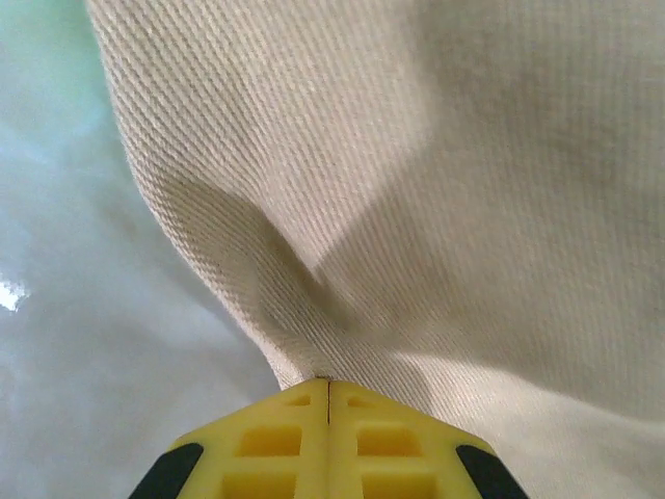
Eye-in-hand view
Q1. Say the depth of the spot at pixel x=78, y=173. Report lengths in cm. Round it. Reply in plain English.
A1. The camera sees the spot at pixel x=78, y=173 at a depth of 11 cm.

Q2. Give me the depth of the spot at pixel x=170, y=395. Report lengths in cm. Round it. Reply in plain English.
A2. The camera is separated from the spot at pixel x=170, y=395 by 11 cm.

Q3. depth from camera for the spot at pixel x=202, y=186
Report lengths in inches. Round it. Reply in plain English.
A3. The depth of the spot at pixel x=202, y=186 is 3 in.

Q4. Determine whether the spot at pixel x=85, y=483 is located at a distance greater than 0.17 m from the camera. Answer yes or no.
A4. No.

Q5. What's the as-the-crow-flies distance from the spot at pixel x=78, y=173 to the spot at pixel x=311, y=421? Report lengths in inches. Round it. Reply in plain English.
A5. The actual distance between the spot at pixel x=78, y=173 and the spot at pixel x=311, y=421 is close to 4 in.

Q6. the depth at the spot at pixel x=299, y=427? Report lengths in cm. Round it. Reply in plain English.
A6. The depth of the spot at pixel x=299, y=427 is 7 cm.

